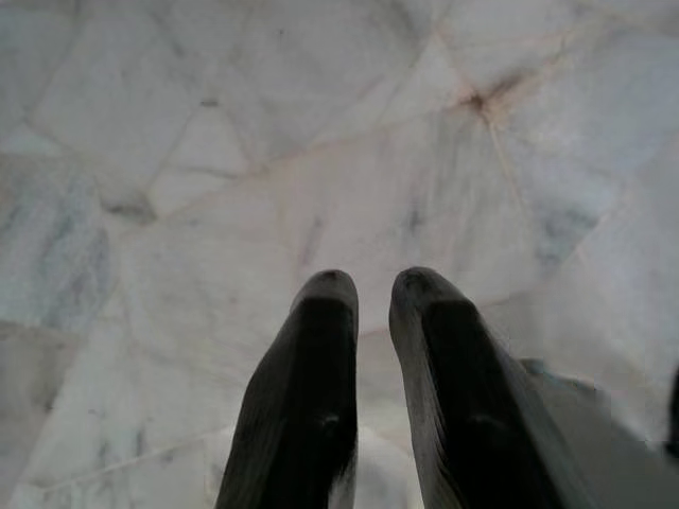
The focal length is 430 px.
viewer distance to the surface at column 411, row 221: 28.1 in.
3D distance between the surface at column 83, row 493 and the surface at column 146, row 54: 33.5 in.
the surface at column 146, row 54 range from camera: 33.5 in.
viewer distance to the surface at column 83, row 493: 31.5 in.
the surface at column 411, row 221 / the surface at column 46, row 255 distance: 28.3 in.
